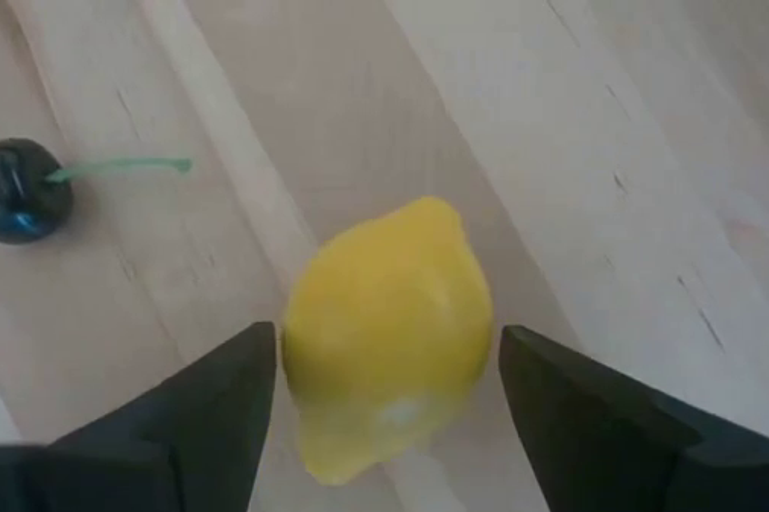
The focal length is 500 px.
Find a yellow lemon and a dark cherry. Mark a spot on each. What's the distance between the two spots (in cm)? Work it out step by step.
Yellow lemon: pixel (386, 338), depth ≈ 9.5 cm
Dark cherry: pixel (8, 189), depth ≈ 11.6 cm
Gap in the image plane ≈ 9.4 cm
Depth gap = 11.6 - 9.5 = 2.1 cm
Distance = sqrt(gap in the image plane^2 + depth gap^2) = sqrt(9.4^2 + 2.1^2) = 9.6 cm
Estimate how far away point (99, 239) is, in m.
0.128
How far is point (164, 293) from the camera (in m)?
0.127
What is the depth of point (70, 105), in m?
0.129
